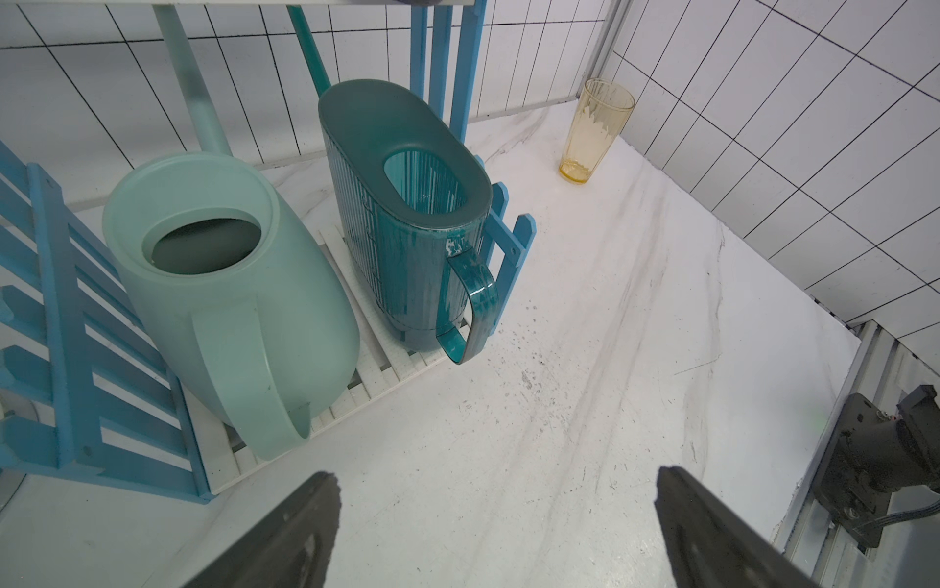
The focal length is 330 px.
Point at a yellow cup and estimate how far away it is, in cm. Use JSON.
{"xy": [595, 130], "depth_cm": 49.9}
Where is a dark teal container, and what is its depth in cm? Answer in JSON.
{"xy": [406, 214], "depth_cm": 19.9}
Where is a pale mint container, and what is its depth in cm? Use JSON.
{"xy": [228, 285], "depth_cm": 17.4}
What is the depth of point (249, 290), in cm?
18.1
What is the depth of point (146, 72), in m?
0.332
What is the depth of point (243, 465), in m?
0.262
